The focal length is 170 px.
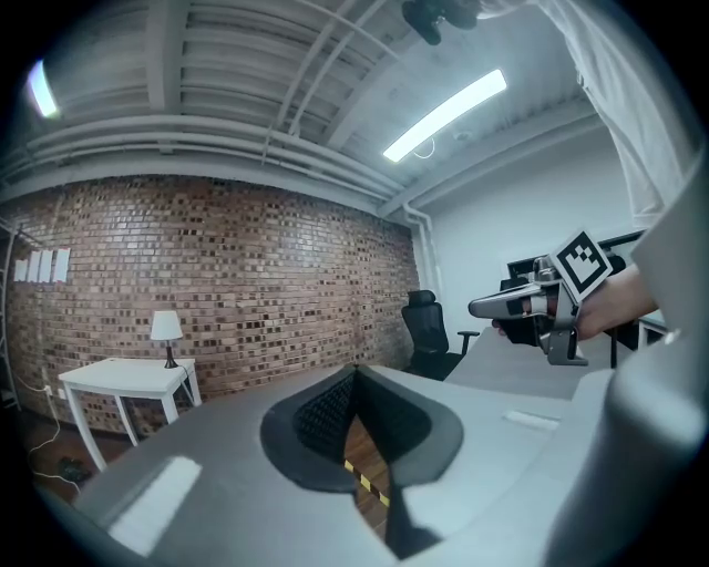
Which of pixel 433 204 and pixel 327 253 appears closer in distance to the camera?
pixel 327 253

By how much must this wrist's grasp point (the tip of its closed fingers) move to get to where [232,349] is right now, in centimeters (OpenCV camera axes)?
(-98.6, 48.4, 101.5)

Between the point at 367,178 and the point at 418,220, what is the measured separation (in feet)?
3.578

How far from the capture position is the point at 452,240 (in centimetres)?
222.0

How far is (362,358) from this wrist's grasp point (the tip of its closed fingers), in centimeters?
192.5

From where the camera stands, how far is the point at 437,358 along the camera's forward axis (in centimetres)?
127.0

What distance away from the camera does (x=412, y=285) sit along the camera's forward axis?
2659mm

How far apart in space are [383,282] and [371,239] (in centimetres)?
62.2

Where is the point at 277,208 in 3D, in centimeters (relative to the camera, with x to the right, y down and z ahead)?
(-77.5, -76.0, 154.1)

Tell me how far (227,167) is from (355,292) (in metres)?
1.949

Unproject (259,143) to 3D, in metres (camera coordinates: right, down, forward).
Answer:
(-0.849, -1.269, 1.134)

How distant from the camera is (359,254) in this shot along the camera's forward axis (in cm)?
208.4

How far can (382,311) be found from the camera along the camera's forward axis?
2152 mm

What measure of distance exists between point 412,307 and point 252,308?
1.542 meters

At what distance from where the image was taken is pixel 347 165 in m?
1.598

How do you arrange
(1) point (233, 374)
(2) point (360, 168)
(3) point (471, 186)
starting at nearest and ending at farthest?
(1) point (233, 374) < (2) point (360, 168) < (3) point (471, 186)

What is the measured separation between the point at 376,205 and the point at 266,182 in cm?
159.8

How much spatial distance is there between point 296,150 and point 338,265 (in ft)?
4.318

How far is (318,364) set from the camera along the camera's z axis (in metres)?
1.532

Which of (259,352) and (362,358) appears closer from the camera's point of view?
(259,352)

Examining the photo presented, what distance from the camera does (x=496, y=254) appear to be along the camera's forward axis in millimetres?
1765

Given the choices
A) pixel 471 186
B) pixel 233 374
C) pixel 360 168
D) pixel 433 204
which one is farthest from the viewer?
pixel 433 204

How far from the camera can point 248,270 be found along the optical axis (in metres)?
1.310

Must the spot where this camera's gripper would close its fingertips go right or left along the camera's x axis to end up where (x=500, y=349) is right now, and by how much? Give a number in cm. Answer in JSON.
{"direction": "right", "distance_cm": 71.6}

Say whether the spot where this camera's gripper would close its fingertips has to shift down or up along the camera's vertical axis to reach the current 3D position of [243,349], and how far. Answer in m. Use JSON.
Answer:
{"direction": "down", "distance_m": 0.494}

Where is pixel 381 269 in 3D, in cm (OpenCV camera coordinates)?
(38.9, -18.4, 227.7)

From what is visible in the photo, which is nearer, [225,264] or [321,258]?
[225,264]
